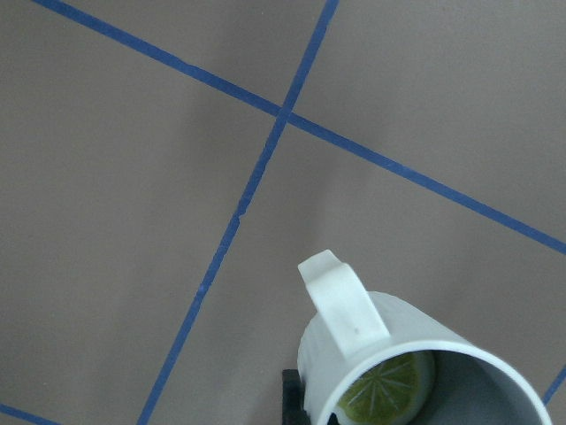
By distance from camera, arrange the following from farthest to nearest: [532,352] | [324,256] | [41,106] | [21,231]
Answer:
[532,352] → [21,231] → [41,106] → [324,256]

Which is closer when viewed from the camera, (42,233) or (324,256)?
(324,256)

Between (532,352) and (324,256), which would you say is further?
(532,352)

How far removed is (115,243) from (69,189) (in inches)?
2.53

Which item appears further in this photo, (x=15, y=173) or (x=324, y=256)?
(x=15, y=173)

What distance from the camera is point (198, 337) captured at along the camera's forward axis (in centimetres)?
41.6

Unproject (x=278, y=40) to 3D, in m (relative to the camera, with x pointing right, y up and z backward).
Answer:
(-0.005, 0.150, -0.353)

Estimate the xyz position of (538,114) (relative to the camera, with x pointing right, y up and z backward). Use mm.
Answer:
(233, 92, -376)

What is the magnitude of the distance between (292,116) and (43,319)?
0.312 meters

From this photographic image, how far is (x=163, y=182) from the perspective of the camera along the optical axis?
37.8 centimetres

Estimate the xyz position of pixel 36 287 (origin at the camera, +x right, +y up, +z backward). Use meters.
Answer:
(-0.239, -0.070, -0.397)

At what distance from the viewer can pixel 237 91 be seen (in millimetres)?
361

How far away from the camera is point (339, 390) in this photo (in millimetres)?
141

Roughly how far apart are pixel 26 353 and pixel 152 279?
0.505 feet

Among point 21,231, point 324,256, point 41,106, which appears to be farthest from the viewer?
point 21,231

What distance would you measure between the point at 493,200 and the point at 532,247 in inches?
2.61

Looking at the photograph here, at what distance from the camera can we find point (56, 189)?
1.231 ft

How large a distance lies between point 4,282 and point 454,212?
438 millimetres

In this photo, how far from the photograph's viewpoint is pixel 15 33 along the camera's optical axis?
343 millimetres

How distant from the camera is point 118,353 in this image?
1.368 ft

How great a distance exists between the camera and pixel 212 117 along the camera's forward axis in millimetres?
366

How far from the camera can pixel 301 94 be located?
36.4cm

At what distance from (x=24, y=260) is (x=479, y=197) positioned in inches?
17.25
